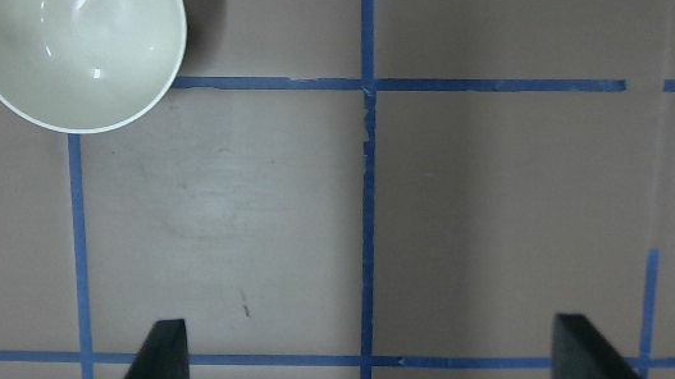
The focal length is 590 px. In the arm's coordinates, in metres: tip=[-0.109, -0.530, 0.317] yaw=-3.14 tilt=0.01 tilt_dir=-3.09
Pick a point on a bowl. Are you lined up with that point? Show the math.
Bowl: pixel (76, 10)
Going straight down, the gripper lands at: (334, 141)
Error right in the image: about -0.201 m
Error up in the image: about 0.108 m
Image right, in the arm's axes = (cos(yaw), sin(yaw)) = (cos(-3.14), sin(-3.14)) = (-1.000, -0.002)
Image up, in the arm's axes = (-sin(yaw), cos(yaw)) = (0.002, -1.000)
Move = error right * image right + error up * image up = -0.201 * (-1.000, -0.002) + 0.108 * (0.002, -1.000) = (0.201, -0.108) m
Target = tip + move = (-0.109, -0.530) + (0.201, -0.108) = (0.092, -0.638) m
Length of the move = sqrt(0.201^2 + (-0.108)^2) = 0.228 m
Lined up (within 0.02 m)? 0.228 >= 0.02, so no
